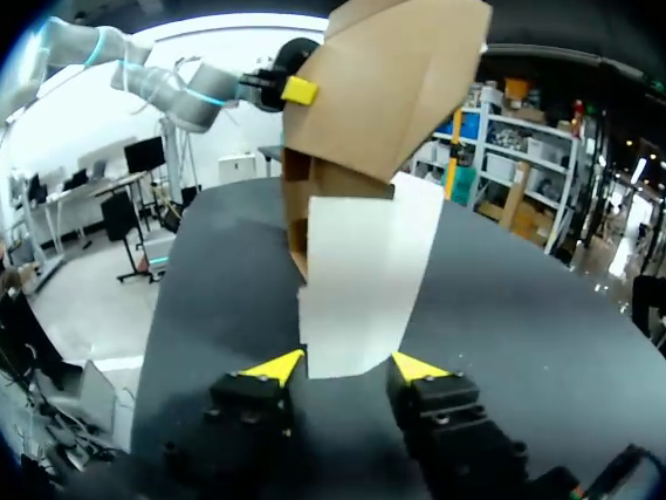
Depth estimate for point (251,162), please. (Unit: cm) Looks like 259.8 centimetres.
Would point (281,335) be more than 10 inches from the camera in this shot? No
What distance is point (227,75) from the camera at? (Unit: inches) Roughly 13.8 inches from the viewpoint.
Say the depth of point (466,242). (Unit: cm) 40.4 centimetres.
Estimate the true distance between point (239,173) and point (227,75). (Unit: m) About 2.486 metres, straight-line.
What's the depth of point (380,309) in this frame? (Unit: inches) Roughly 5.7 inches from the viewpoint.
